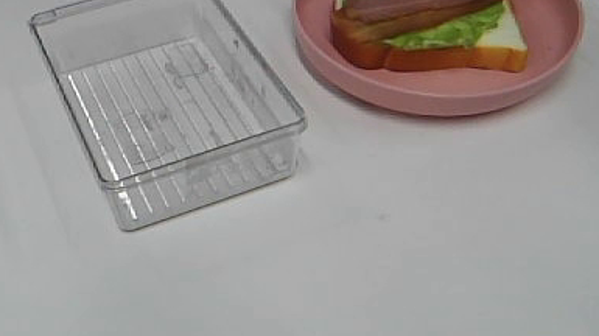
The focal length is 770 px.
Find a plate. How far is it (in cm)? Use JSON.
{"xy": [548, 7], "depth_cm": 58.4}
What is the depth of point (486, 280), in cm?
44.1
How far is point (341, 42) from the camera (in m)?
0.567
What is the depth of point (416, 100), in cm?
51.5
